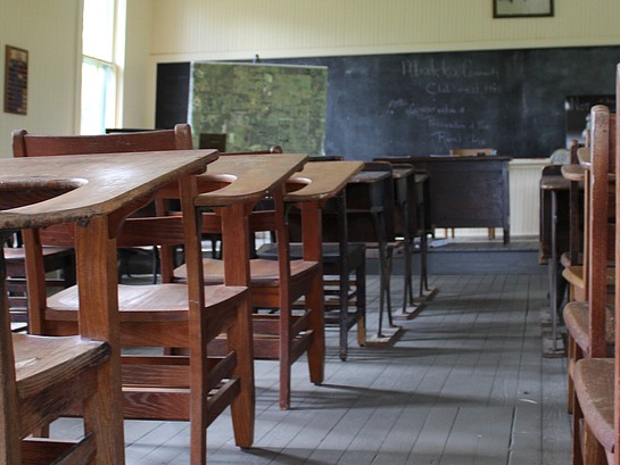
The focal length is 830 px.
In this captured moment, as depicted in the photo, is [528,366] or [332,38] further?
[332,38]

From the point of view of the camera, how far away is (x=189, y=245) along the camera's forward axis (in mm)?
1837

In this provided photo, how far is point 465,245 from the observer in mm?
7948

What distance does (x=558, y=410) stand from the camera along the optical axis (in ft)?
8.53

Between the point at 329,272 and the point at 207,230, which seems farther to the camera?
the point at 329,272

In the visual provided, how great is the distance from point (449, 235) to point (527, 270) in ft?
5.99

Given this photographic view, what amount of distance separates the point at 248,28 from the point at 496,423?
25.0 feet

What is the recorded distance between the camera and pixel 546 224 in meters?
4.29

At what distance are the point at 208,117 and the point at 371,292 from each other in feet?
12.7

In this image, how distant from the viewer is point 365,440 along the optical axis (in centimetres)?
235

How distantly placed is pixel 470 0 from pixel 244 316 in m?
7.40

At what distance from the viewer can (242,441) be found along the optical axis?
226 cm

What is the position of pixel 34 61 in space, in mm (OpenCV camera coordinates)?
(-2473, -1537, 7487)

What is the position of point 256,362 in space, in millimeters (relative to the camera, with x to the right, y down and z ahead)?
(-217, 527, 3429)

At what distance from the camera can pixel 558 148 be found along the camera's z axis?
866 centimetres

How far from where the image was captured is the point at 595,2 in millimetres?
8553

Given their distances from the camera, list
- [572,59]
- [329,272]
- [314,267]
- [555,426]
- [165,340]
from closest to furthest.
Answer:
[165,340], [555,426], [314,267], [329,272], [572,59]

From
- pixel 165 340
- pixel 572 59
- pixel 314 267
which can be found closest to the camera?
pixel 165 340

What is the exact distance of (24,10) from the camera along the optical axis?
7279 mm

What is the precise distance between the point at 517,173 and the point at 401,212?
13.1 feet

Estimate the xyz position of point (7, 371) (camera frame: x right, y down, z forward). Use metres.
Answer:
(-0.40, 0.18, 1.13)

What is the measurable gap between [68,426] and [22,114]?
5.36m

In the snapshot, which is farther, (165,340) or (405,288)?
(405,288)
